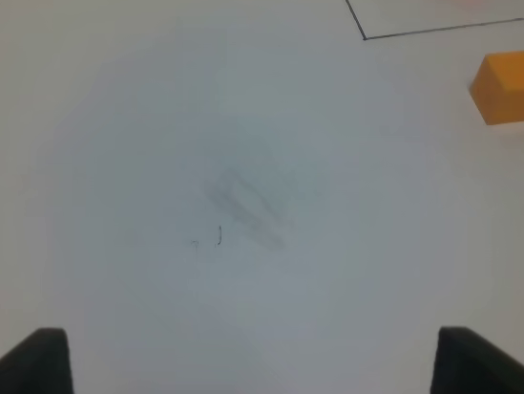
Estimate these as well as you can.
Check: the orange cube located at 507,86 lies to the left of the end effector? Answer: No
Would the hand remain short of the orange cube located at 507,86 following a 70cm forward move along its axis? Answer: No
